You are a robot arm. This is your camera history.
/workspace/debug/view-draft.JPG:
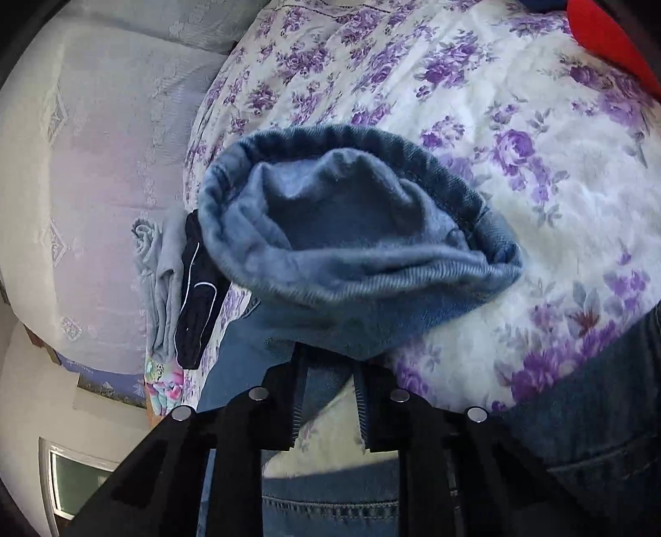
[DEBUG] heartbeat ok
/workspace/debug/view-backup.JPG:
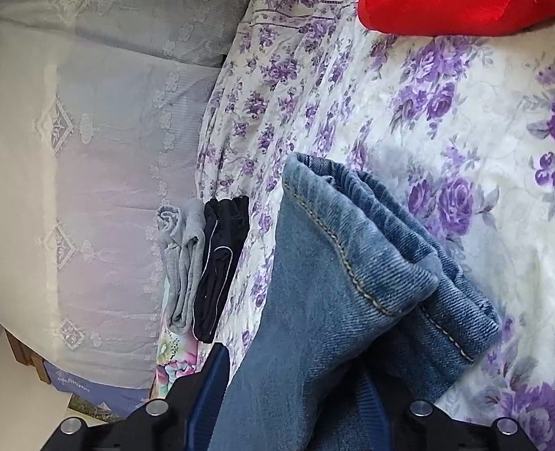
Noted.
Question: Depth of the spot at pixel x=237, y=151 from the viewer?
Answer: 0.712 metres

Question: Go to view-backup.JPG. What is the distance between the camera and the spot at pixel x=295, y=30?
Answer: 0.523 metres

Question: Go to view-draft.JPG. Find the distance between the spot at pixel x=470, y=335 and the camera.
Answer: 0.073 metres

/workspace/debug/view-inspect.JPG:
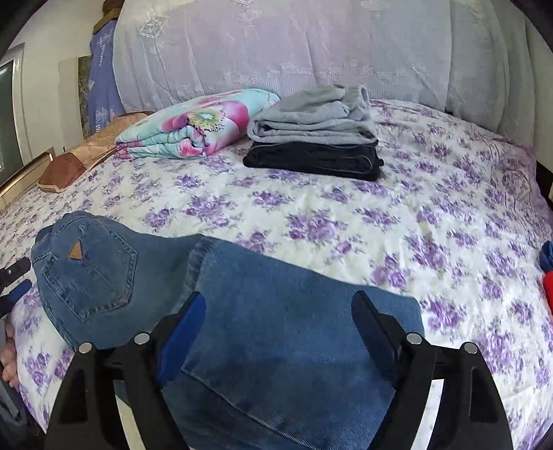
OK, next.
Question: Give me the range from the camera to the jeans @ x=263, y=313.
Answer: 0.164 metres

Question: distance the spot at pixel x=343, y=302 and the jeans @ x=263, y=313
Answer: 0.068 metres

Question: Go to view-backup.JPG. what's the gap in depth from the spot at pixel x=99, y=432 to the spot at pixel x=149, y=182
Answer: 0.823 metres

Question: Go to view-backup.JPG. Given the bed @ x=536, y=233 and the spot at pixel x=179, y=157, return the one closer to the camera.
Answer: the bed @ x=536, y=233

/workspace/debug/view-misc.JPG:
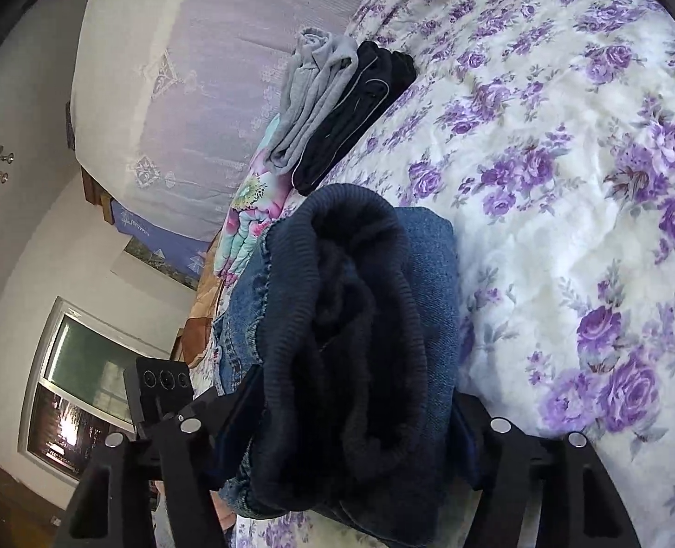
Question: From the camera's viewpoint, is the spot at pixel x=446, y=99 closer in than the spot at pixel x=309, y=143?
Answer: yes

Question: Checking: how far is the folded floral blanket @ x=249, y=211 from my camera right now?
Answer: 0.583 metres

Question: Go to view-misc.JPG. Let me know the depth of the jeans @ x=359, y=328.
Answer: 0.089 metres

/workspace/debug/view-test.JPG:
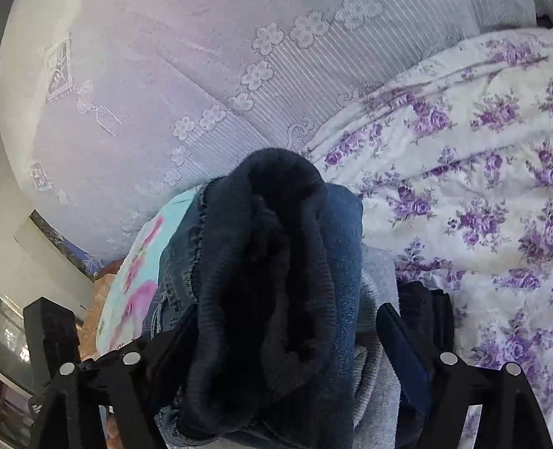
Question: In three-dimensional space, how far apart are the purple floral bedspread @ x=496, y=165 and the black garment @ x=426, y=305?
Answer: 0.152 metres

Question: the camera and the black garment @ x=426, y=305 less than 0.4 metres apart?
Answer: yes

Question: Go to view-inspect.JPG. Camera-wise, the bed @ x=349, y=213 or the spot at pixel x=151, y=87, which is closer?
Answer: the bed @ x=349, y=213

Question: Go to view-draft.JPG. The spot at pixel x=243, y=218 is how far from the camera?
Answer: 0.084 metres

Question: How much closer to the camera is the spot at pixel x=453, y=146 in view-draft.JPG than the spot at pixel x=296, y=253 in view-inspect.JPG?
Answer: 0.152 metres

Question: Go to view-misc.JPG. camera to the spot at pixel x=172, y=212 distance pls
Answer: 1.185 metres

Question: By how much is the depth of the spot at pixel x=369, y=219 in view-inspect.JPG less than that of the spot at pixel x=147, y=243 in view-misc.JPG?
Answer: 1.348 metres

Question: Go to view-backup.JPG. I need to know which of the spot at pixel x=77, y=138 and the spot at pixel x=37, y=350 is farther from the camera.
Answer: the spot at pixel x=37, y=350

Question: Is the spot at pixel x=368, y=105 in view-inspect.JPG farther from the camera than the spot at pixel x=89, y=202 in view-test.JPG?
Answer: no

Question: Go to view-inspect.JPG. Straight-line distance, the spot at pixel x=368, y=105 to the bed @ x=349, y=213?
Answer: 0.283 metres

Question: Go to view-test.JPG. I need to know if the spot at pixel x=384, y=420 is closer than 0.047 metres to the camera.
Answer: no

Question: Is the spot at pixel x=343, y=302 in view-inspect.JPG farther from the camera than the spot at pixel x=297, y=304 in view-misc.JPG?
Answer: yes

